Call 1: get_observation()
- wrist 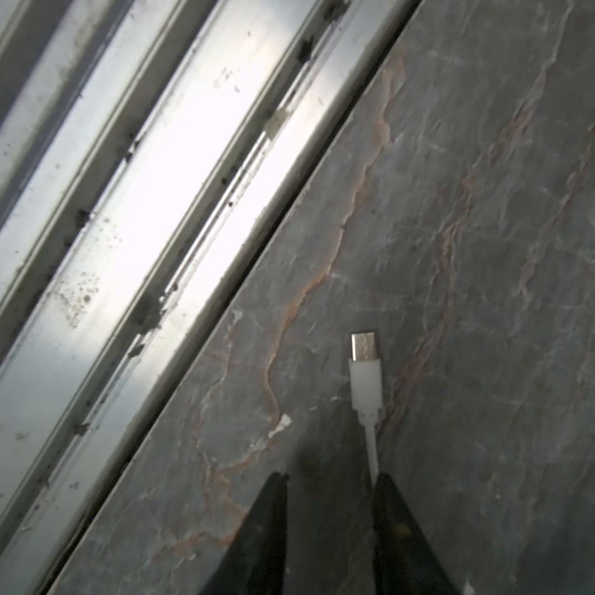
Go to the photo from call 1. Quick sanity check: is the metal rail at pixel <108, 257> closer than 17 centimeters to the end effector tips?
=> Yep.
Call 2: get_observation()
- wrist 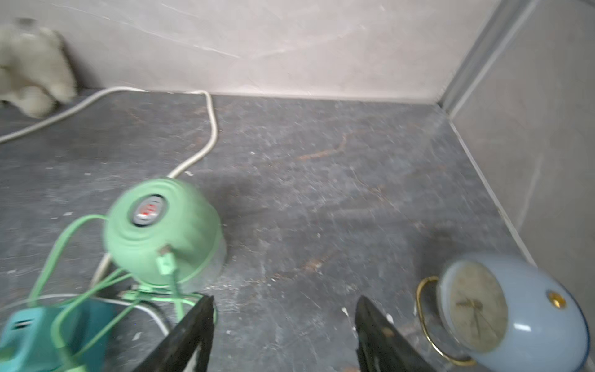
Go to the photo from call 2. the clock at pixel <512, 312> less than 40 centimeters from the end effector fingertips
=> Yep.
